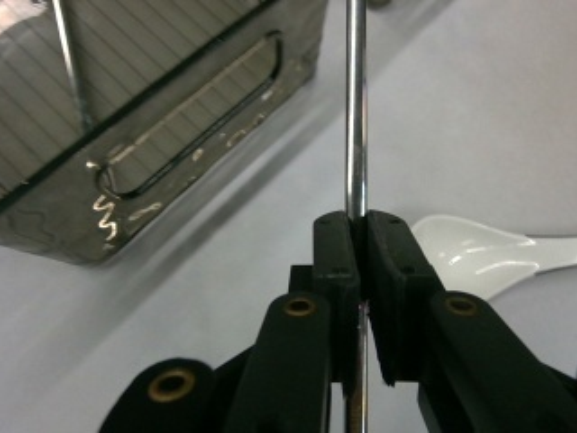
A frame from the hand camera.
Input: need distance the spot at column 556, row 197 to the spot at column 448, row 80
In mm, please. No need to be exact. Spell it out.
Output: Eighty-five millimetres
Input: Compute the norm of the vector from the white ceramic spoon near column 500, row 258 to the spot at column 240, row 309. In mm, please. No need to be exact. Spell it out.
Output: One hundred twenty-six millimetres
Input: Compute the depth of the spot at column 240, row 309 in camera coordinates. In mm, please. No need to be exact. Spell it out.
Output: One hundred seventy-seven millimetres
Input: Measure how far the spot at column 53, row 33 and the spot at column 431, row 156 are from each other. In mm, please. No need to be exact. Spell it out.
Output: Two hundred two millimetres
